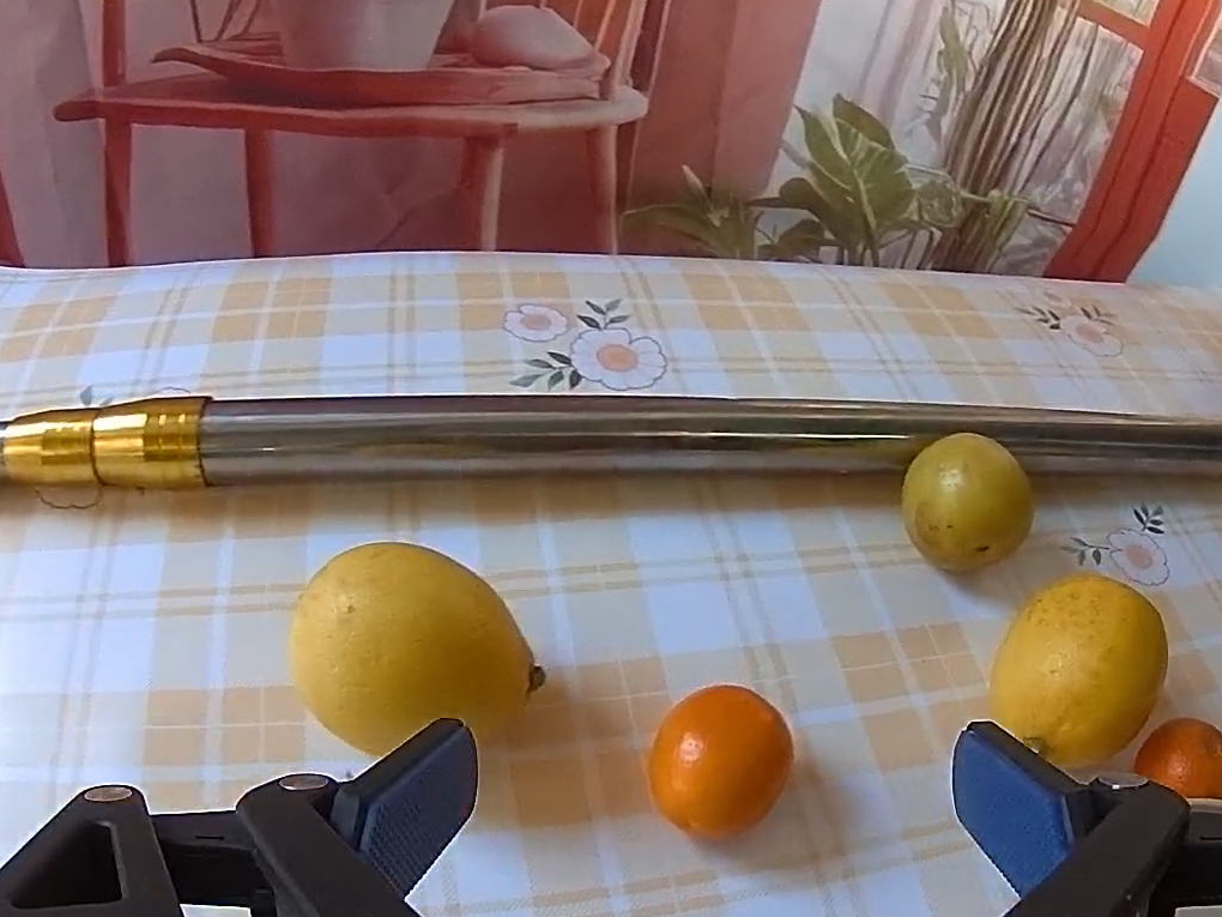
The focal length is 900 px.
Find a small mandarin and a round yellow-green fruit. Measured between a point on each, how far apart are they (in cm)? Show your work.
Small mandarin: pixel (723, 758), depth ≈ 21.8 cm
Round yellow-green fruit: pixel (968, 500), depth ≈ 29.1 cm
Offset across the image ≈ 10.5 cm
Depth offset = 29.1 − 21.8 = 7.3 cm
Straight-line distance = √(offset across the image² + depth offset²) = √(10.5² + 7.3²) = 12.8 cm
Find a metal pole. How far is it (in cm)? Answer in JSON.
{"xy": [609, 432], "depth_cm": 29.6}
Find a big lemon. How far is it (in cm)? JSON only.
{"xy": [411, 647], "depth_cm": 19.9}
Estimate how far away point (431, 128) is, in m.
0.608
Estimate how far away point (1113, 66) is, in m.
0.629
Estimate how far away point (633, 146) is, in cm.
65.8
